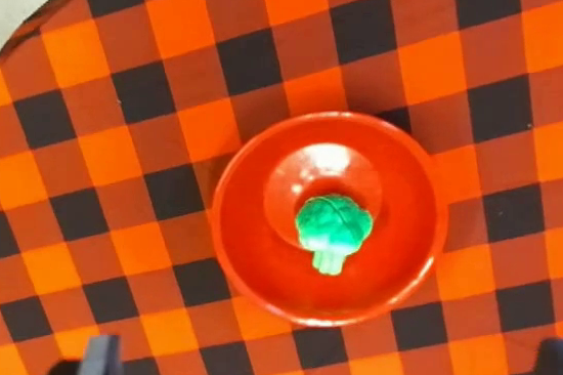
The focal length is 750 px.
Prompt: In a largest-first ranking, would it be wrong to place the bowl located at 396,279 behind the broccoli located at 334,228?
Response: yes

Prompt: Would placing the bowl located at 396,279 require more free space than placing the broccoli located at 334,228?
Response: yes

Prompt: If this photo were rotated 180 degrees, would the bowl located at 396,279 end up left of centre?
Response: yes

